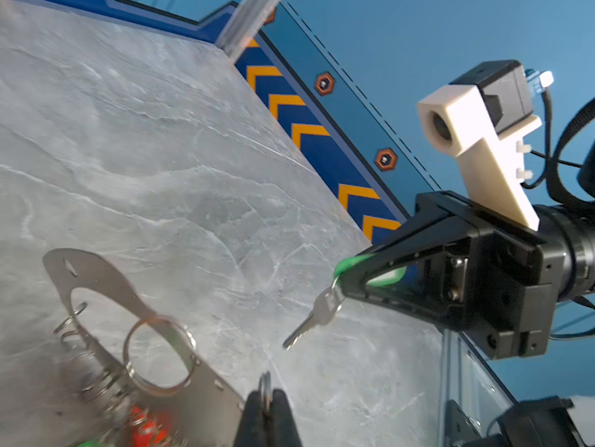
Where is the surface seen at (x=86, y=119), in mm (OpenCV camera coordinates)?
(-220, -101, 343)

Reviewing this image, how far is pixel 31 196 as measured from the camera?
0.851ft

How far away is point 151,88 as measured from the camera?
17.98 inches

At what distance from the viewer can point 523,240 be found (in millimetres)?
207

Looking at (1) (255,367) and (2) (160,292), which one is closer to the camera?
(2) (160,292)

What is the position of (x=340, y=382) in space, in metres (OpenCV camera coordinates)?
(0.046, 0.167, 0.411)

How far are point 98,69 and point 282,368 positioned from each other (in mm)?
383

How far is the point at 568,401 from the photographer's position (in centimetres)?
42.7

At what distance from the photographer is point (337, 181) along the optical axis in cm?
77.9

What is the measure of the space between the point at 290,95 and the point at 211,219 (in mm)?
459

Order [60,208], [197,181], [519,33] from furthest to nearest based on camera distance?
[519,33], [197,181], [60,208]

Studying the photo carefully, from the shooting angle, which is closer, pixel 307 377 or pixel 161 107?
pixel 307 377

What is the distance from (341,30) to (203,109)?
13.80 inches

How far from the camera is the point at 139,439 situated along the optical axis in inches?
8.79

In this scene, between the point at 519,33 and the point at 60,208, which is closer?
the point at 60,208

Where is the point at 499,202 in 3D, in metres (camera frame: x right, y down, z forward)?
(0.118, -0.013, 0.219)

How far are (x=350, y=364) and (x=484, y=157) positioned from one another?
1.017 feet

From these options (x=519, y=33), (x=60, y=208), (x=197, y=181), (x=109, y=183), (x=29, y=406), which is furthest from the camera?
(x=519, y=33)

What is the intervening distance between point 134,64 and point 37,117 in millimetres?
195

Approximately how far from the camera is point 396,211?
2.461 feet

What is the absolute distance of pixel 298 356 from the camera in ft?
1.258

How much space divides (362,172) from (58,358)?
2.088ft

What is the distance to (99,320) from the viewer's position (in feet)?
0.819
